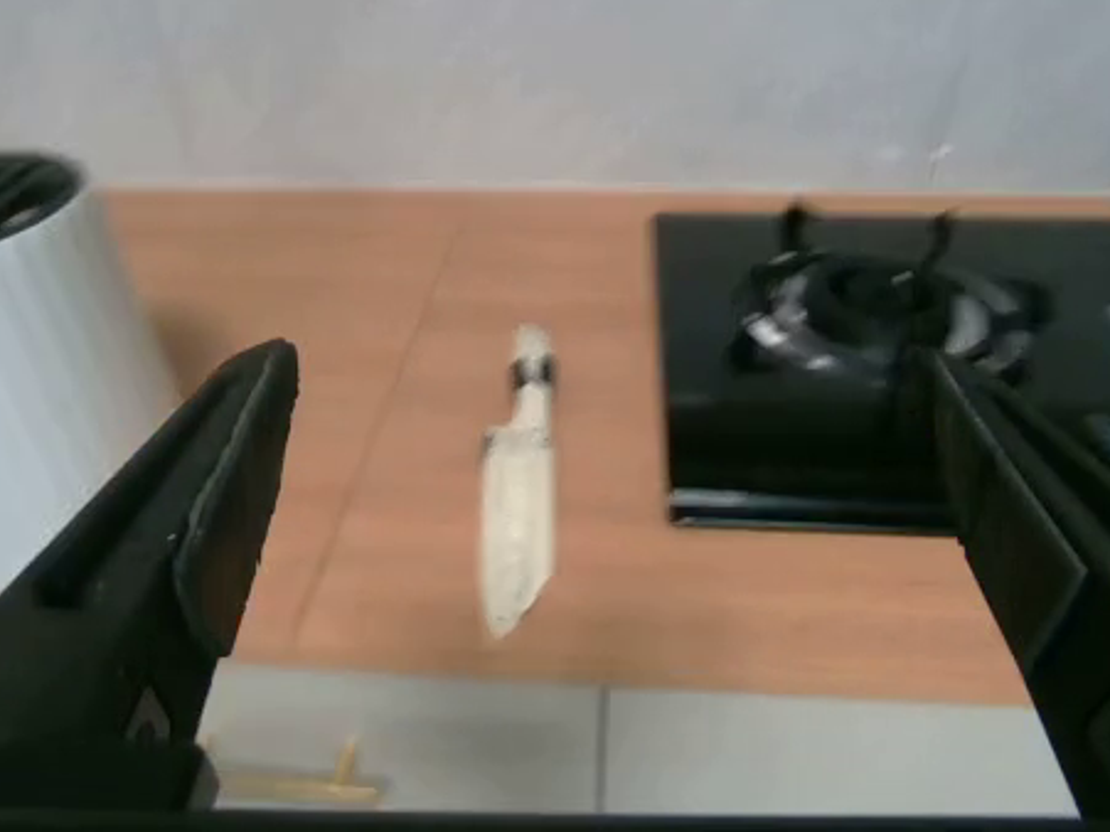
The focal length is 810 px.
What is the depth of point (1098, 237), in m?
0.717
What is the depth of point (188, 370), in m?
0.583
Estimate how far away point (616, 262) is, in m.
0.695
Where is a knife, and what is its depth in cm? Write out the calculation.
Location: (520, 459)
Edge pixels: (484, 480), (553, 481)
Span in the image = √((553 - 484)² + (481 - 480)²) = 69 px
Physical span ≈ 4.1 cm
Depth = focal length · physical span / span in the image = 810 · 4.1 / 69 = 48.1 cm
